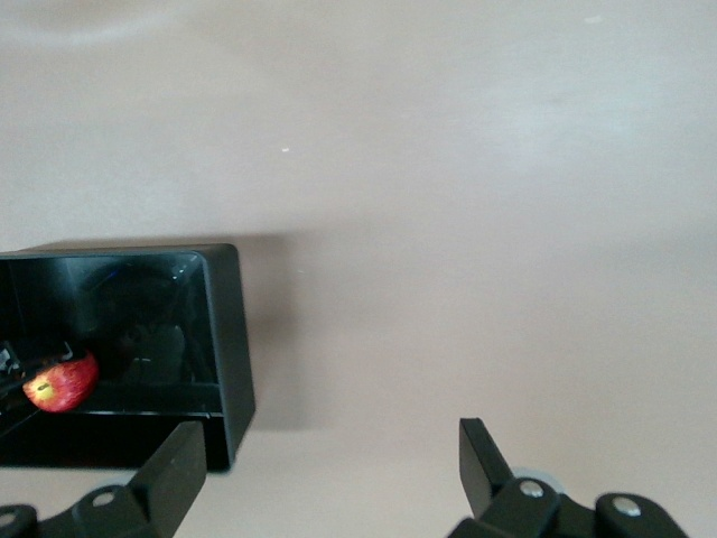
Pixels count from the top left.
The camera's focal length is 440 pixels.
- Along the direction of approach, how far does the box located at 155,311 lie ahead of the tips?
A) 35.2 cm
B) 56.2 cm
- A
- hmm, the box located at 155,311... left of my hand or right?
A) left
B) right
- A
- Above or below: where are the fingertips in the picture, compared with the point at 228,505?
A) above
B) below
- A
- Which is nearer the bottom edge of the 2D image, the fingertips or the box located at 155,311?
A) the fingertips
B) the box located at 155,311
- A
